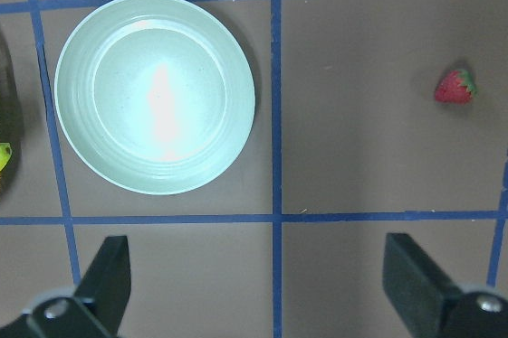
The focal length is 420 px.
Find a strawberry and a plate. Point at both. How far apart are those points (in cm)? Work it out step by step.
Strawberry: pixel (456, 88), depth ~ 39.2 cm
Plate: pixel (155, 88), depth ~ 42.8 cm
Difference across the image ~ 28.5 cm
Depth difference = 42.8 - 39.2 = 3.6 cm
Straight-line distance = sqrt(difference across the image**2 + depth difference**2) = sqrt(28.5**2 + 3.6**2) = 28.7 cm
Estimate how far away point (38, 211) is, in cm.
48.3
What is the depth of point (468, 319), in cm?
9.3
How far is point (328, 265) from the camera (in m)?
0.479
